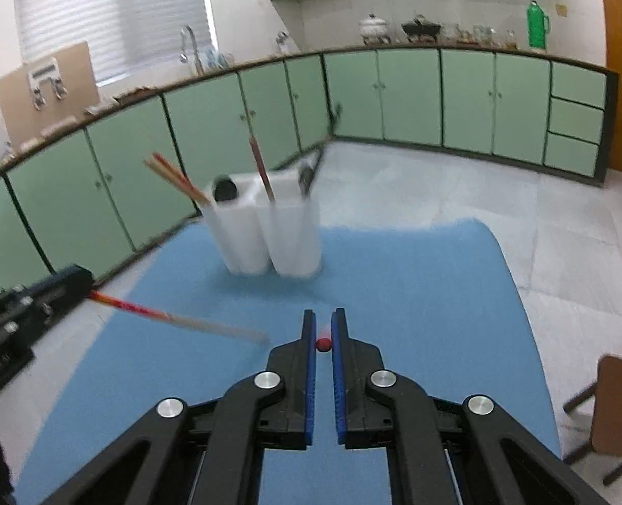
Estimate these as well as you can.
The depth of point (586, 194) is 1333 millimeters.
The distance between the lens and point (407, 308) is 354 millimeters.
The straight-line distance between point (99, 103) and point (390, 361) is 1724 millimeters.
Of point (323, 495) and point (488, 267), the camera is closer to point (323, 495).
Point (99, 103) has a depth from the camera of 1214 millimeters.
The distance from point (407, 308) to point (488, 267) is 138 millimeters.
